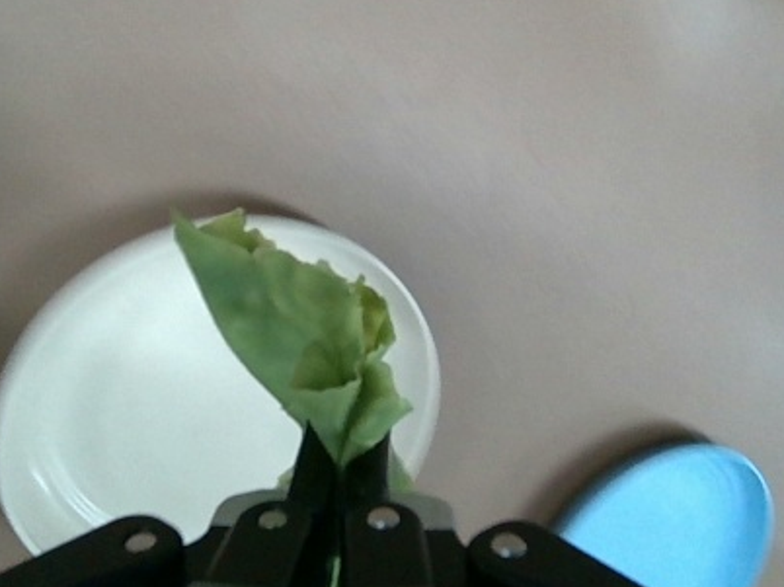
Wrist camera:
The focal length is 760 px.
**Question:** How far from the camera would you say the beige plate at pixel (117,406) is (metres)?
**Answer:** The depth of the beige plate at pixel (117,406) is 0.333m.

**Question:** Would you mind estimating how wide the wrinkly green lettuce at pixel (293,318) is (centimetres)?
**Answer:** The true width of the wrinkly green lettuce at pixel (293,318) is 2.6cm.

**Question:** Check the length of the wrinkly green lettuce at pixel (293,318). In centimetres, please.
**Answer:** In the real world, the longest dimension of the wrinkly green lettuce at pixel (293,318) is about 5.5cm.

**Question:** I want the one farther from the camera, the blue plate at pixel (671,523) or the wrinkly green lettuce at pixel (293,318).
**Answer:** Depth comparison of the blue plate at pixel (671,523) and the wrinkly green lettuce at pixel (293,318): the farther is the blue plate.

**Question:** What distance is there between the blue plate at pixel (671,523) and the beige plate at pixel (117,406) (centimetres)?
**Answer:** The real-world distance between the blue plate at pixel (671,523) and the beige plate at pixel (117,406) is approximately 37.9cm.

